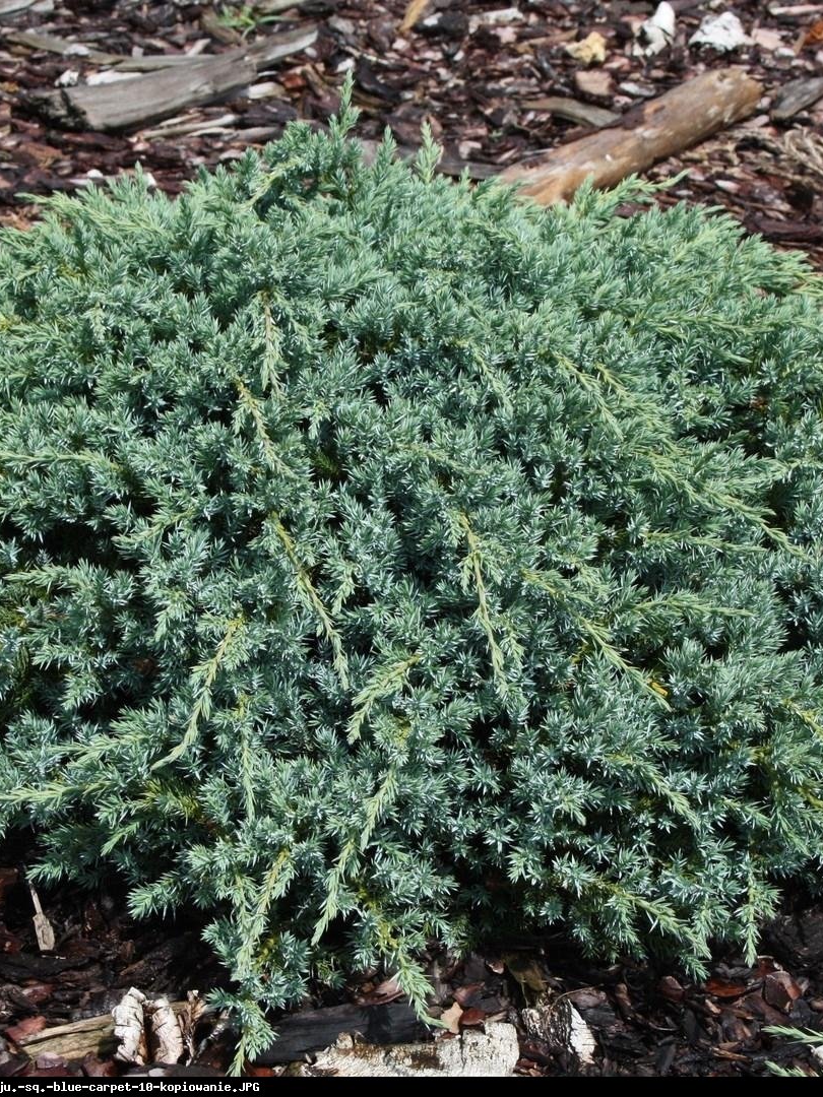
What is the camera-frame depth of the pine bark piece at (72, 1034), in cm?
296.1
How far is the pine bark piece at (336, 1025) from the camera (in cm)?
296.3
